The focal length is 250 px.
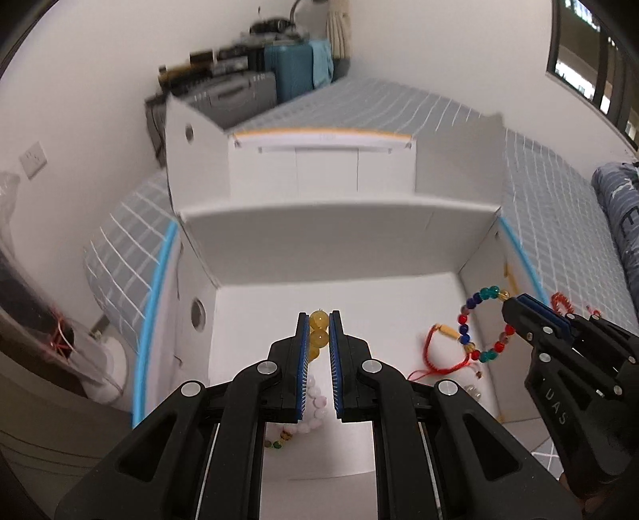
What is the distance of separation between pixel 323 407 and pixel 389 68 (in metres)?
1.334

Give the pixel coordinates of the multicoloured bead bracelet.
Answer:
[485,324]

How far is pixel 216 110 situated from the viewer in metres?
0.605

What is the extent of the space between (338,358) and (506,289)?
23.4 centimetres

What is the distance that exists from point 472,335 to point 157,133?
951mm

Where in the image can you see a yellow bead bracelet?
(320, 327)

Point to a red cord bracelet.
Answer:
(437,352)

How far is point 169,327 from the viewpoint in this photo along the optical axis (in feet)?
0.510

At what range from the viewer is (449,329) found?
254mm

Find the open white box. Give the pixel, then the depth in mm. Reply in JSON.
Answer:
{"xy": [320, 228], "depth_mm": 223}

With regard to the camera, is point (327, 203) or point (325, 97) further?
point (325, 97)

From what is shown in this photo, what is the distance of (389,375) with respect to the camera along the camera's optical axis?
70mm

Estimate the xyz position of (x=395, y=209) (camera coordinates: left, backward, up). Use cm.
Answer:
(-7.1, -21.1, 4.8)

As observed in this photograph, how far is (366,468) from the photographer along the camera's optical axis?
0.564 ft

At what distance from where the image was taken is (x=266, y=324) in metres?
0.260

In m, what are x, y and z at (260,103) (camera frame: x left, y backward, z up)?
(0.207, -0.737, 0.577)

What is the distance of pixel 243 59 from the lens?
0.626 m

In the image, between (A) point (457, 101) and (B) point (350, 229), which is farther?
(A) point (457, 101)

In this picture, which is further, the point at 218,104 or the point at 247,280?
the point at 218,104

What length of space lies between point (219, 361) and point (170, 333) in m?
0.091

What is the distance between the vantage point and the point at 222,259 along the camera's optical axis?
0.242 meters
